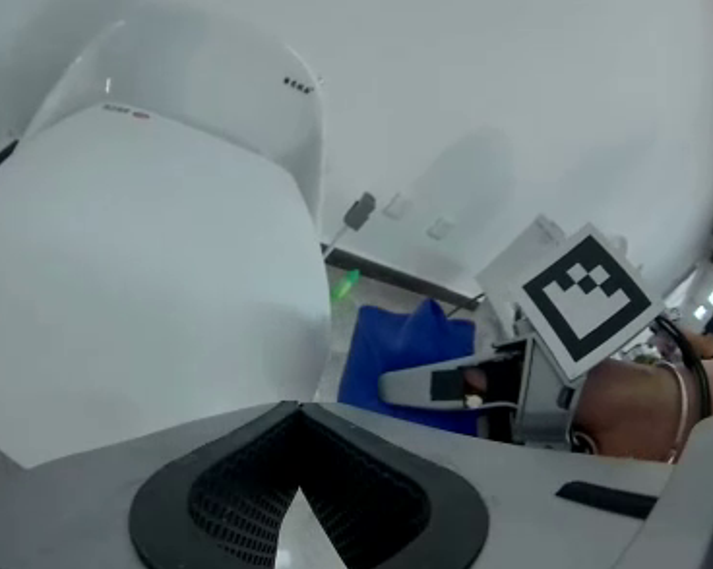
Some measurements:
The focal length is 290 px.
**Question:** Camera-to-point at (x=279, y=144) range?
**Answer:** Approx. 17.4 inches.

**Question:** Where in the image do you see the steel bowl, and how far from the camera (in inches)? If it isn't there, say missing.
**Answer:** missing

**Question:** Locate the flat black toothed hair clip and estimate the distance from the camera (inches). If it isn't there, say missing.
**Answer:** missing

**Question:** Give me the direct distance from the cloth at (x=411, y=347) to the point at (x=154, y=130). If it isn't there, say missing.
**Answer:** Approx. 14.9 inches.

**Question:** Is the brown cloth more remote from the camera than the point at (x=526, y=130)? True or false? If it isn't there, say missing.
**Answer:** missing

**Question:** Along the viewing direction, how far away is the point at (x=396, y=31)?
**Answer:** Approx. 24.0 inches.

